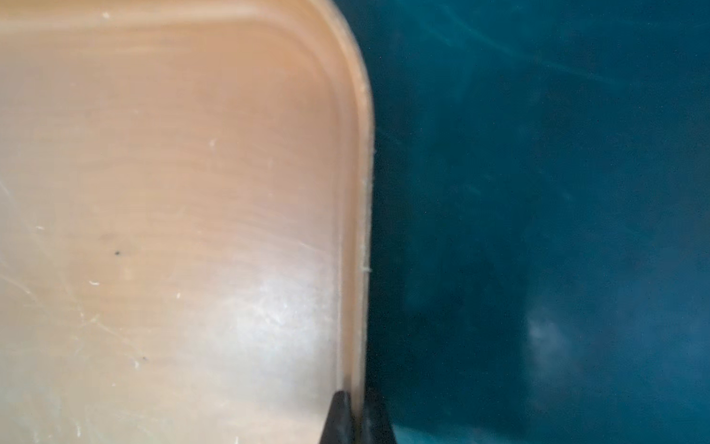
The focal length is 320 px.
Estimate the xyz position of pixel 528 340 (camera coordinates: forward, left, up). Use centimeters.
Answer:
(8.4, -4.4, -2.9)

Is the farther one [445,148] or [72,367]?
[72,367]

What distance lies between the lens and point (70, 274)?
11.0 centimetres

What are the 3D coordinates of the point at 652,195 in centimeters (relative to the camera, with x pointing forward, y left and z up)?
(7.2, -6.4, 0.5)

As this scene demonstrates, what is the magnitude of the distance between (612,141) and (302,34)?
74 mm

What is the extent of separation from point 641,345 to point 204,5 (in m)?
0.134

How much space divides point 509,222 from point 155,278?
0.351ft

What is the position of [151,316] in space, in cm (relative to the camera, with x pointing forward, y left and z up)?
(10.7, 6.9, -3.0)

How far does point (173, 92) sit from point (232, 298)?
5.9 cm

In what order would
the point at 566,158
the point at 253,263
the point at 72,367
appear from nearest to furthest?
the point at 566,158 < the point at 253,263 < the point at 72,367

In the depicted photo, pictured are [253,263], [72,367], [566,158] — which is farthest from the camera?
[72,367]

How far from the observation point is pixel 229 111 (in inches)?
3.46

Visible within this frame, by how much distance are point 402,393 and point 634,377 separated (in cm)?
5.7

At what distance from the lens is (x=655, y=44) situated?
0.066 metres

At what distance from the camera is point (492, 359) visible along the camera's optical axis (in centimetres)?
8.7

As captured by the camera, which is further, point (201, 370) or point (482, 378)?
point (201, 370)

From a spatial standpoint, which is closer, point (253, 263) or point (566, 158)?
point (566, 158)

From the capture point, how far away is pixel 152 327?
10.8cm

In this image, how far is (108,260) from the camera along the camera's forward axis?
0.105m

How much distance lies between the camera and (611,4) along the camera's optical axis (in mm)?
66

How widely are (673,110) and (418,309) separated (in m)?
0.067

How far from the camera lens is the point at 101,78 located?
9.3 cm

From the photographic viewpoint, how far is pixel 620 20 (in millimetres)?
66
